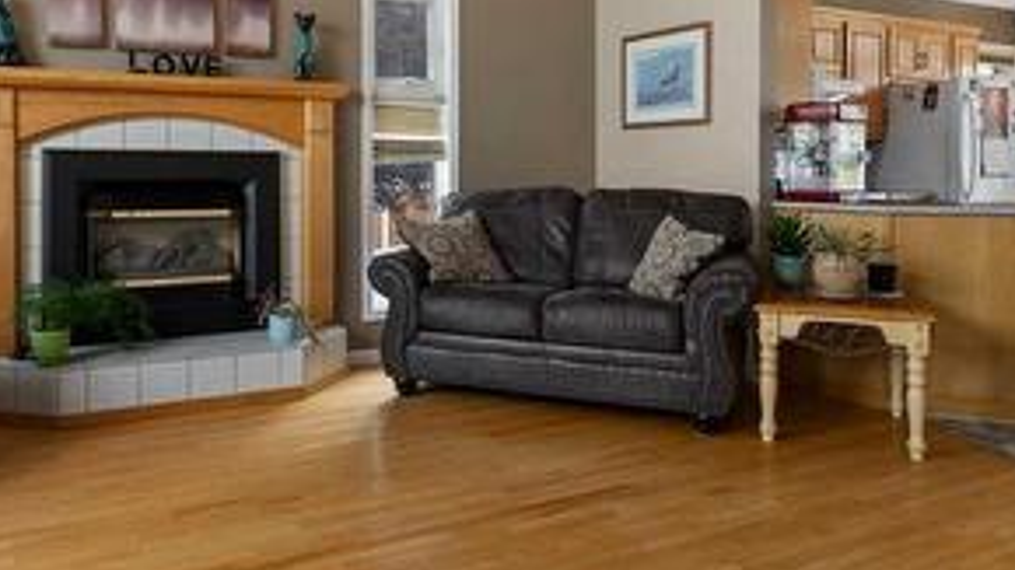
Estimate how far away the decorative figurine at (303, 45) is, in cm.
447.7
